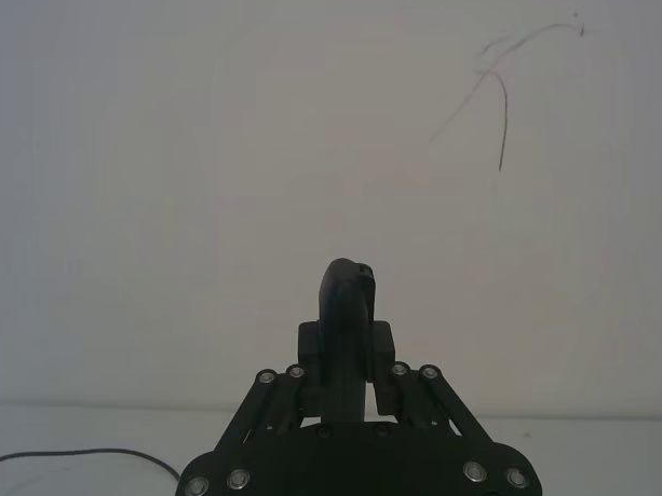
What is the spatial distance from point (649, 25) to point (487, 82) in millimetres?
146

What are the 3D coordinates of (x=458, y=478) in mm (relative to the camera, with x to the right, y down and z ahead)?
(29, 53, 96)

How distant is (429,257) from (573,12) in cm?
26.5

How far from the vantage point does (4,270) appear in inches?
20.40

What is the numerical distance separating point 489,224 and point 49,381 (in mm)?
599

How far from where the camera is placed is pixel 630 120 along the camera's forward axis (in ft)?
1.33

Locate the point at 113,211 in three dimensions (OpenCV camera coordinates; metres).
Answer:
(-0.250, -0.042, 0.484)

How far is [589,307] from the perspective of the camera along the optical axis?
0.46 meters

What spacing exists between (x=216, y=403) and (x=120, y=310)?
6.79 inches

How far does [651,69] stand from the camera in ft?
1.29

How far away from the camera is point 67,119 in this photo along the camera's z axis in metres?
0.45

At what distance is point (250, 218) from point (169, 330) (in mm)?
188

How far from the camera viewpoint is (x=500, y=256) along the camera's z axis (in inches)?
18.00

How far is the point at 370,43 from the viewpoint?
0.41 meters

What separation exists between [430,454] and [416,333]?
0.41 meters

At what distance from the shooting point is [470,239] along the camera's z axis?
45.5cm

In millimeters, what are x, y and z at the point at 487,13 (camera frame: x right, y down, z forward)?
(145, -217, 390)

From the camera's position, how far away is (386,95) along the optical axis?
0.42 metres
